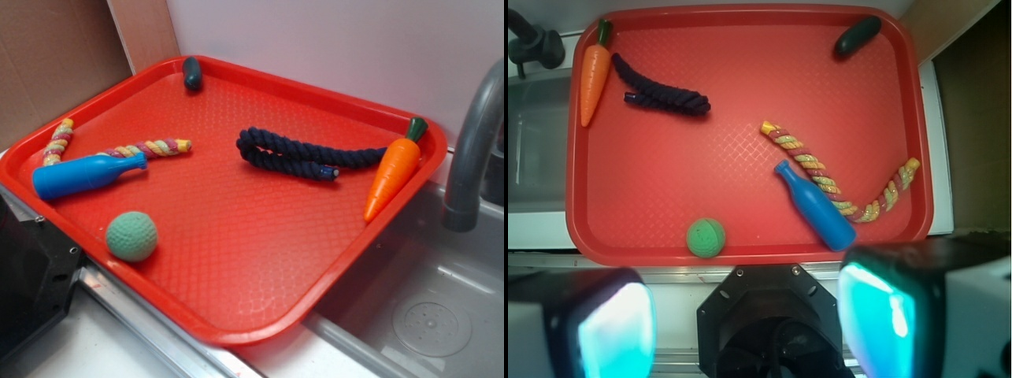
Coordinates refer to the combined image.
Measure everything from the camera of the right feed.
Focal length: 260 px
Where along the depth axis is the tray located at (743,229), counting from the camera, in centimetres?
29 centimetres.
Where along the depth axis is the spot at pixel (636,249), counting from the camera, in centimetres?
29 centimetres.
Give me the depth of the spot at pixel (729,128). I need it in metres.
0.30 metres.
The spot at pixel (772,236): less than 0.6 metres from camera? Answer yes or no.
Yes.
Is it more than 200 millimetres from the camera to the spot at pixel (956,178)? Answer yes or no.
Yes.
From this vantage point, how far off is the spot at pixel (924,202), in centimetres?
29 centimetres.
